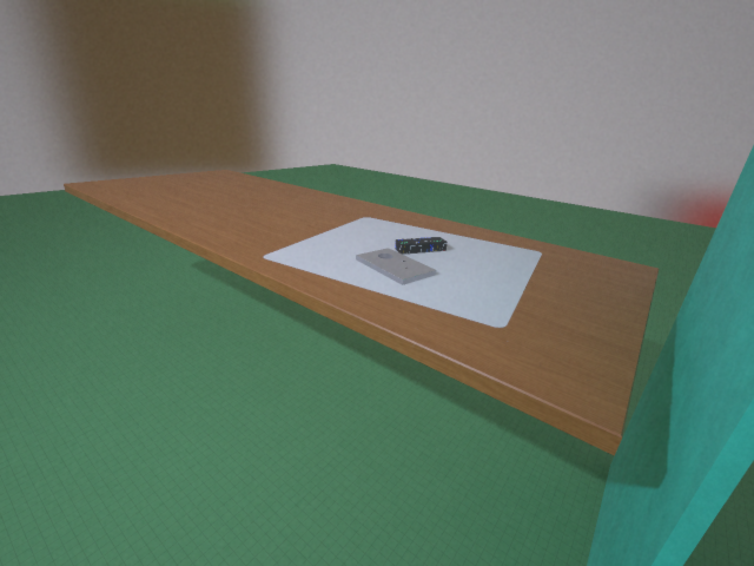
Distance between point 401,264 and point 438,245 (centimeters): 15.6
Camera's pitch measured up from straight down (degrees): 65
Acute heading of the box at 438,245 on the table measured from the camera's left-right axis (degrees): 20
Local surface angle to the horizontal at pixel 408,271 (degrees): 2
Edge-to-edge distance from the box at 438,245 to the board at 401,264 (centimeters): 1.7
